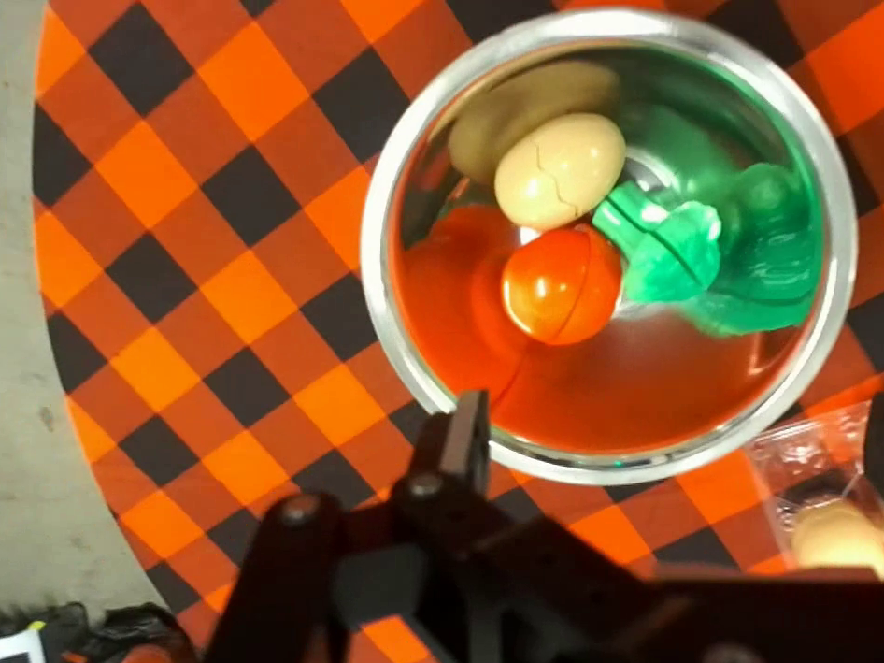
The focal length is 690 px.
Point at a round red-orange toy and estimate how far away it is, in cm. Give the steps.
Pixel: (559, 286)
Opposite edges: (503, 301), (621, 273)
Size in pixels = √((621 - 503)² + (301 - 273)²) = 121 px
True size ≈ 5.9 cm
Distance = focal length × true size / size in pixels = 690 × 5.9 / 121 = 33.6 cm
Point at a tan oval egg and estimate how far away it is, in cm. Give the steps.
Pixel: (559, 174)
Opposite edges: (501, 210), (620, 132)
Size in pixels = √((620 - 501)² + (210 - 132)²) = 142 px
True size ≈ 6.4 cm
Distance = focal length × true size / size in pixels = 690 × 6.4 / 142 = 31.1 cm
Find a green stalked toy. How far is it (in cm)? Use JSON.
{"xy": [676, 256], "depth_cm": 30.9}
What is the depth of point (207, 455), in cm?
43.1
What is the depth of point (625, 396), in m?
0.344
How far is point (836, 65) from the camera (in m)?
0.313
